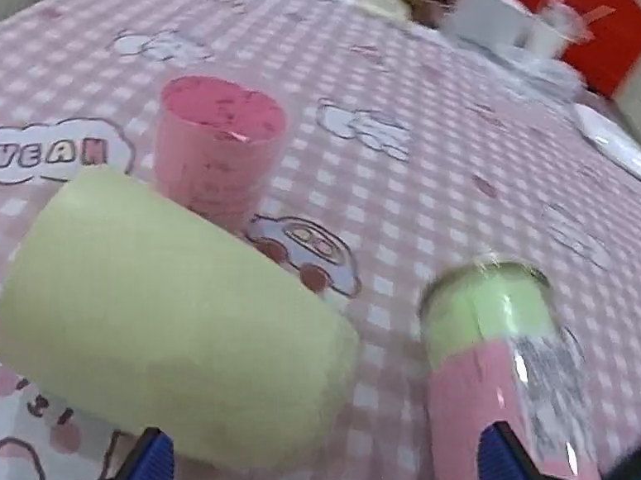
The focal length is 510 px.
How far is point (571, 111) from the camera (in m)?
0.641
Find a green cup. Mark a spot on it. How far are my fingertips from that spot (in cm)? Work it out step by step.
Where the fingertips would meet: pixel (323, 433), depth ≈ 13.1 cm
Green cup: pixel (175, 327), depth ≈ 13.5 cm
Ahead = object depth - fingertip depth = 13.5 - 13.1 = 0.4 cm
Right of the fingertips ≈ -4.0 cm
Down from the fingertips ≈ -2.7 cm
Distance = √(ahead² + right² + down²) = √(0.4² + (-4.0)² + (-2.7)²) = 4.8 cm
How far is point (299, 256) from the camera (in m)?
0.267
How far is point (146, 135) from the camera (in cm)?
28.2
